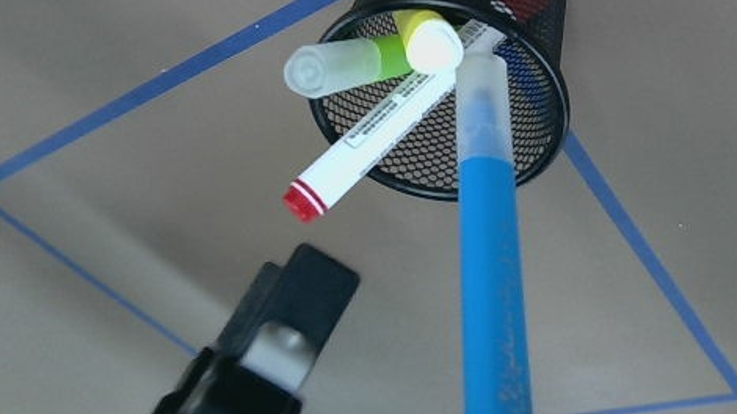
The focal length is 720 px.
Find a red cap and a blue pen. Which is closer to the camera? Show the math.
Red cap: at (303, 203), depth ≈ 22.5 cm
Blue pen: at (494, 333), depth ≈ 15.3 cm
Depths: 15.3 < 22.5
Answer: blue pen
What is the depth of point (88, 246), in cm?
53.0
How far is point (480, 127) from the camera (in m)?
0.189
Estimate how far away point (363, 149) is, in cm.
23.6
